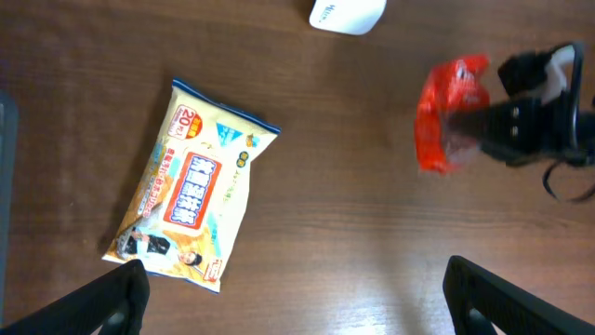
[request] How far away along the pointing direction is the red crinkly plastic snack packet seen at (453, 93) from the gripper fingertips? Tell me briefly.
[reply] Roughly 27.5 cm.
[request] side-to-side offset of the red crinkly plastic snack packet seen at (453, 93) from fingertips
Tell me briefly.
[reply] 17.8 cm to the right.
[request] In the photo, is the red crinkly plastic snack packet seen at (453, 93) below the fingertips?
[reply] No.
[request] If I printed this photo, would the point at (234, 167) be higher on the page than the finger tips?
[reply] Yes.
